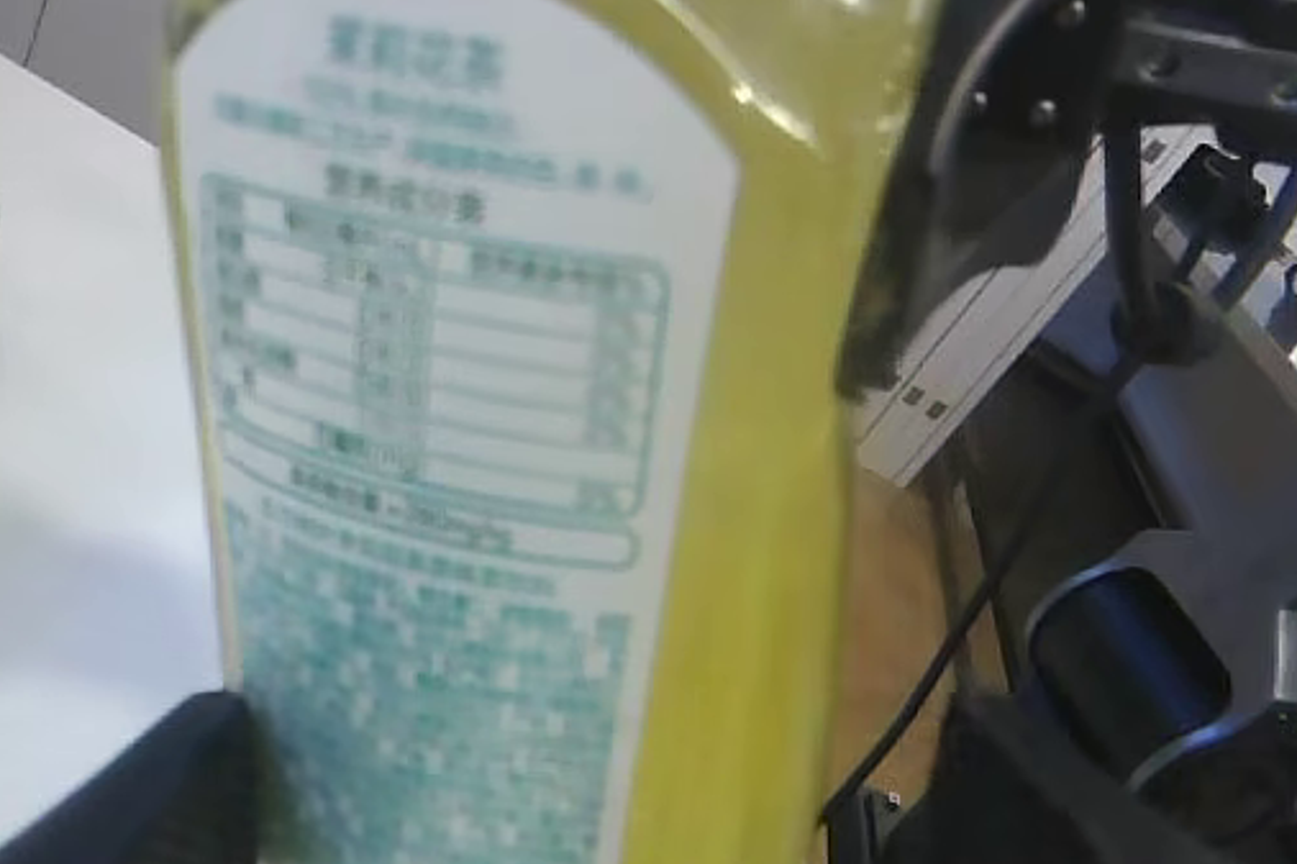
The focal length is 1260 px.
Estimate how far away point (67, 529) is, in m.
0.481
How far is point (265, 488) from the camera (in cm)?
10.3
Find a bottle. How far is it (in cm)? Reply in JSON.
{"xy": [534, 142], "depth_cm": 8.2}
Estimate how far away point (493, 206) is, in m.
0.084
